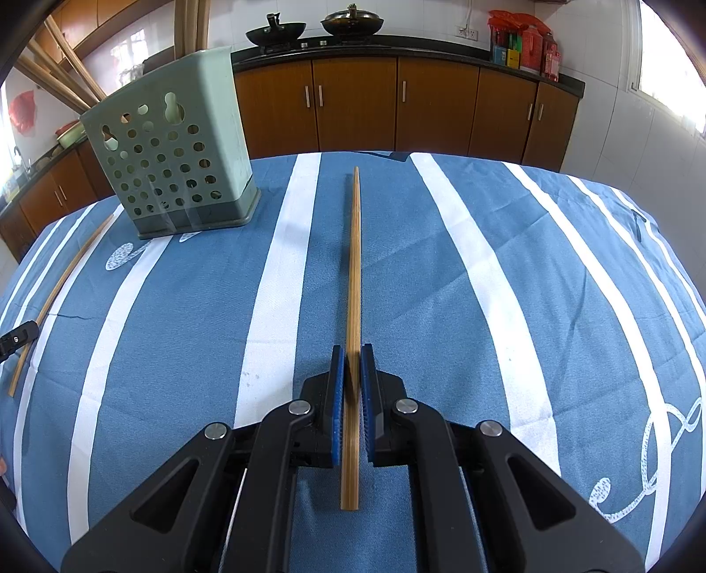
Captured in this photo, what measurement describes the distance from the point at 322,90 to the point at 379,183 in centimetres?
109.4

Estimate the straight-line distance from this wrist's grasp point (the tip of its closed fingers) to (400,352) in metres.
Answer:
0.02

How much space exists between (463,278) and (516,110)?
1.51m

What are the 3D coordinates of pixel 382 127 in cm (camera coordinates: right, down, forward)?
(14.1, -77.0, 115.7)

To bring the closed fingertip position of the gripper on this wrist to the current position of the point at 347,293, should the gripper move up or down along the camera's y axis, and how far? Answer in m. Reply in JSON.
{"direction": "up", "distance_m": 0.032}

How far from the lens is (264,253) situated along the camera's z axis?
0.18 m

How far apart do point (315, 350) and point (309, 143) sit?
51.32 inches

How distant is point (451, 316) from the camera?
0.477 ft

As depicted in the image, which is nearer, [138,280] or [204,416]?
[204,416]

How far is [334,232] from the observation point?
0.20m

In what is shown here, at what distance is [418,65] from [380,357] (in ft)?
4.35

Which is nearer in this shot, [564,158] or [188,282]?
[188,282]

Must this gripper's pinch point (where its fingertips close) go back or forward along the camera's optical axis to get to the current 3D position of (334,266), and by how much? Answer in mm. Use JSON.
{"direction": "forward", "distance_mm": 44}

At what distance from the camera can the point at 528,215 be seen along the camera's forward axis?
215 millimetres

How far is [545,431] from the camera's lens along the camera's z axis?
0.10 m

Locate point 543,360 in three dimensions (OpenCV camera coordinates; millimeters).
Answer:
(107, 42, 122)

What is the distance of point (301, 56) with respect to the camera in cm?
85.0

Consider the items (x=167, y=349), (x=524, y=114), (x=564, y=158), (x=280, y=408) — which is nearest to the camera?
(x=280, y=408)

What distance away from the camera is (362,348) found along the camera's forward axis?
116 mm

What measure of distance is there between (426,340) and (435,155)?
251 millimetres

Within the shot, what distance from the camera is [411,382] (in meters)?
0.12

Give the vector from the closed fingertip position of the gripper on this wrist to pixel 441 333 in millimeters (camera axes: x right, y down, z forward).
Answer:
(46, -11, 10)

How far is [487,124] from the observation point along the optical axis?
3.692 feet

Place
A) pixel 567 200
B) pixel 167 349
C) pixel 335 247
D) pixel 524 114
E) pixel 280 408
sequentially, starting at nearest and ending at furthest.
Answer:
1. pixel 280 408
2. pixel 167 349
3. pixel 335 247
4. pixel 567 200
5. pixel 524 114

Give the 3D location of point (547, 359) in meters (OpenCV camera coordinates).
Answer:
(0.110, 0.042, 0.122)

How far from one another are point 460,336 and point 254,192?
0.20 meters
